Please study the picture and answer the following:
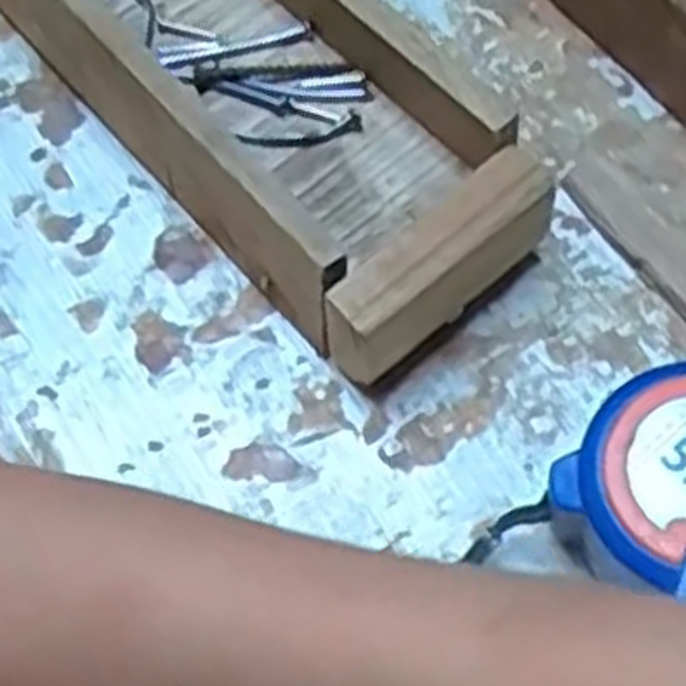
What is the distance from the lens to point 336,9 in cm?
37.0

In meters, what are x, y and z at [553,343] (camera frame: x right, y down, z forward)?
(0.061, 0.000, 0.348)

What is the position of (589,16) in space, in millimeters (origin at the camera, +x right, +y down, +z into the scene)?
(81, -107, 395)

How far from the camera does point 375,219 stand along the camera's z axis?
13.69 inches

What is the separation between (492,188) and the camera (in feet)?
1.065

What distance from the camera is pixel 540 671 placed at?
0.686ft

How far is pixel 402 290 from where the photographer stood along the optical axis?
1.024ft

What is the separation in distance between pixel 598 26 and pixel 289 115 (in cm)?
11.0

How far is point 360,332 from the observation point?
30.7cm

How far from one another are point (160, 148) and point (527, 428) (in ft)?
0.441

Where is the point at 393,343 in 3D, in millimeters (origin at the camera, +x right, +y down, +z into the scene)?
(13, 0, 314)

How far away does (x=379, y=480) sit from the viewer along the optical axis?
334mm

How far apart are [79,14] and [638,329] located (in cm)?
18.8

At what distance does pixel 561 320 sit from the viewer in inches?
13.86

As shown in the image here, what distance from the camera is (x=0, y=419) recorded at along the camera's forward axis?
35.3 cm

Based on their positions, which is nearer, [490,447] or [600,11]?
[490,447]

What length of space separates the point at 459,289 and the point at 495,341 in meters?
0.032

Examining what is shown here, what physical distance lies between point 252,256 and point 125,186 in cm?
5.6

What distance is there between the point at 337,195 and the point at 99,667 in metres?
0.158
